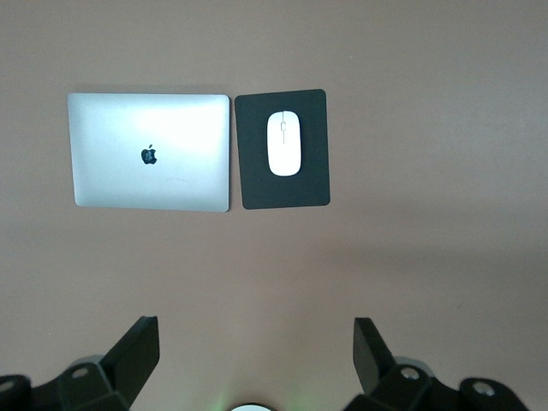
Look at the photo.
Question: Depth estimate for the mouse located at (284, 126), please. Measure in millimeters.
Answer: 587 mm, roughly.

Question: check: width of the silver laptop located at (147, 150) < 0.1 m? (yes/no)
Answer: No

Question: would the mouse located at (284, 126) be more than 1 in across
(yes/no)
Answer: Yes

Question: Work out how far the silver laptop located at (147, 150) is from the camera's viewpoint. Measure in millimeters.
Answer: The silver laptop located at (147, 150) sits about 617 mm away.

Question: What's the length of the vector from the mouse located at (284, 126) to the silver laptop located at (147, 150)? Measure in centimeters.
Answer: Best guess: 25.9 cm.

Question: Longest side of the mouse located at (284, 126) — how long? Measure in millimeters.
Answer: I'd guess 115 mm.

